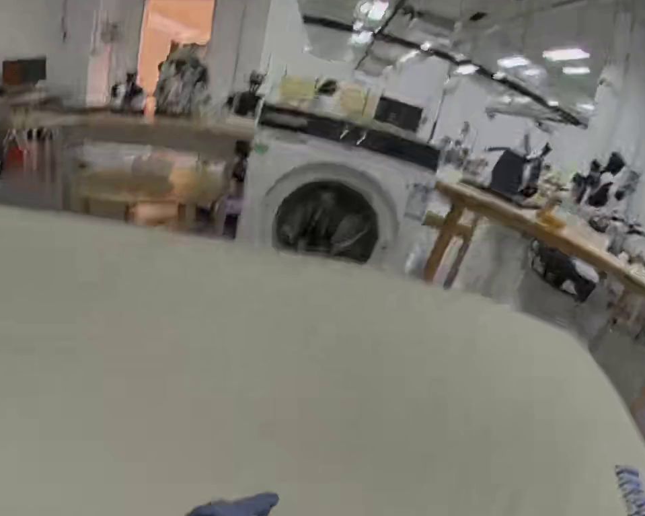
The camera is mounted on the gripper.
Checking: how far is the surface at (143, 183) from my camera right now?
1.55 meters
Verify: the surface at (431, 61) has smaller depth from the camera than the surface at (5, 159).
no
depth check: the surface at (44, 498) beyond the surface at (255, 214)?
no
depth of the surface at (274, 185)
1.23 meters
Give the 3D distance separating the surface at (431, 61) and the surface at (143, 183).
7.31 meters
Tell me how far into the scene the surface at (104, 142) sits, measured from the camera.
1.27 meters
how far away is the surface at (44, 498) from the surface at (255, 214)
1.12 meters
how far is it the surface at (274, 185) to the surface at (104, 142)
0.68 meters
